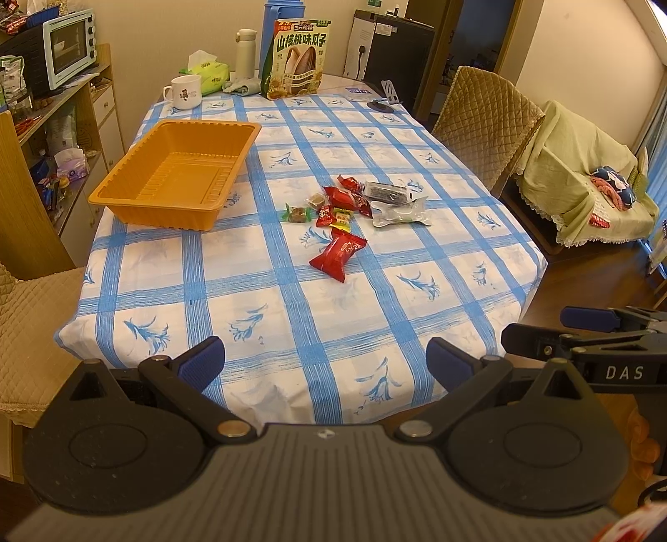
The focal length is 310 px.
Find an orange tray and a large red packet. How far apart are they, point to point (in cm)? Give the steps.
Orange tray: pixel (174, 179), depth ~ 48.6 cm
Large red packet: pixel (339, 251), depth ~ 39.1 cm
Offset across the image ~ 30.9 cm
Depth offset = 48.6 - 39.1 = 9.5 cm
Straight-line distance = sqrt(offset across the image**2 + depth offset**2) = sqrt(30.9**2 + 9.5**2) = 32.3 cm
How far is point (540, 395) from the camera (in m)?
0.061
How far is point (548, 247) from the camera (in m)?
1.748
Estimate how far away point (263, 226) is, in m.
0.441
